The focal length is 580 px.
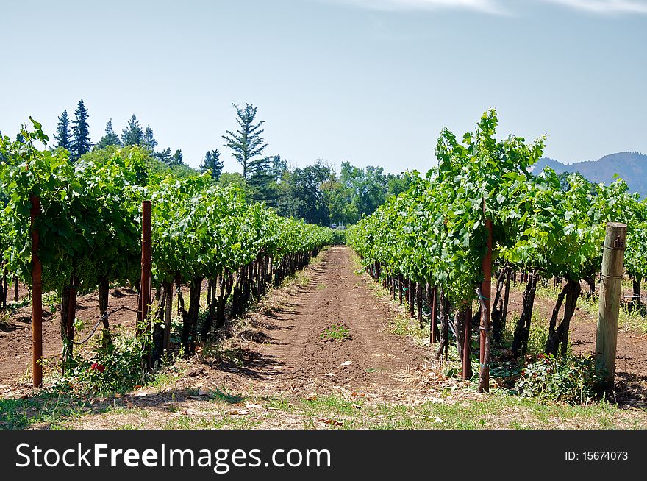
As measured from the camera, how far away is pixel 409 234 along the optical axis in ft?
39.1

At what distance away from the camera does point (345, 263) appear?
5191 centimetres

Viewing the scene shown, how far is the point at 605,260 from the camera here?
25.0 feet

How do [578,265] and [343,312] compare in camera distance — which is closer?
[578,265]

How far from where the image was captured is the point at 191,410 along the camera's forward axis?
21.7 feet

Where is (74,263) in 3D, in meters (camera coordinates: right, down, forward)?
(-3.92, 0.36, 9.09)

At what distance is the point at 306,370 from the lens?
10.7 m

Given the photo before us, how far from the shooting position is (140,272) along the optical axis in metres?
10.4

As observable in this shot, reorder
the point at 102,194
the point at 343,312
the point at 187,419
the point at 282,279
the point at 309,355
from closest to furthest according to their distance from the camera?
the point at 187,419
the point at 102,194
the point at 309,355
the point at 343,312
the point at 282,279

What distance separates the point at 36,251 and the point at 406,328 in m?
9.88

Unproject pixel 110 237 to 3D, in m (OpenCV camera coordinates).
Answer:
(-3.46, -0.05, 9.39)

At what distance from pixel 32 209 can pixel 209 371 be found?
12.4 ft

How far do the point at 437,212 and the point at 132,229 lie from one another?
504 cm

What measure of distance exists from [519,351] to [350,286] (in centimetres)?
1881

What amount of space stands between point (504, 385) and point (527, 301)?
273 cm

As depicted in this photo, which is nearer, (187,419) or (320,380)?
(187,419)

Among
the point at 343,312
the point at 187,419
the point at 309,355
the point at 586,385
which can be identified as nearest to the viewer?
the point at 187,419

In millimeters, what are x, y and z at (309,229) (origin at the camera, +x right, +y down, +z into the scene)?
(-1058, -830, 44938)

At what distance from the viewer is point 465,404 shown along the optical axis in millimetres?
7539

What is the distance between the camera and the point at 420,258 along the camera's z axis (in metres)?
11.5

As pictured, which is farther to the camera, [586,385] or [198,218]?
[198,218]

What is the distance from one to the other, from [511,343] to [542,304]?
924 centimetres

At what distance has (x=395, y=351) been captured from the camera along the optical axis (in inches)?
501
